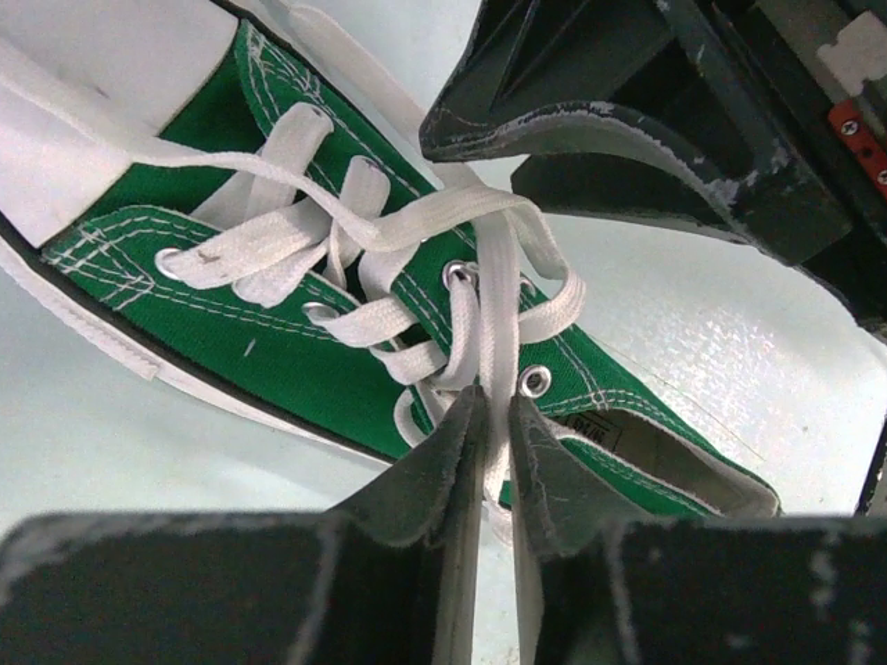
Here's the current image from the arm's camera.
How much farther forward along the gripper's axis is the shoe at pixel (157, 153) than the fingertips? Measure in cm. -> 3.1 centimeters
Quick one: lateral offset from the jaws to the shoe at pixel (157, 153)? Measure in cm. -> 7.2 centimeters to the left
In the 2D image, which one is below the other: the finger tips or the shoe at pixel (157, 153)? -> the finger tips
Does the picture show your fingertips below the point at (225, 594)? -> no
